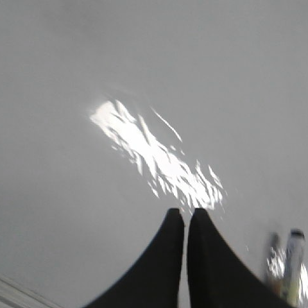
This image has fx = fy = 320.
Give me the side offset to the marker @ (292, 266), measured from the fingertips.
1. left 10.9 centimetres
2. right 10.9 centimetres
2.
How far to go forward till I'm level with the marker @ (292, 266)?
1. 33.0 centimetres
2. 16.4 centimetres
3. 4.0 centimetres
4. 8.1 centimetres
2.
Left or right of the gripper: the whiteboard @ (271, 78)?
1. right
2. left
1.
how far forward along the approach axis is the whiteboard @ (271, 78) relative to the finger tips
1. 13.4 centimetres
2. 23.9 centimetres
2.
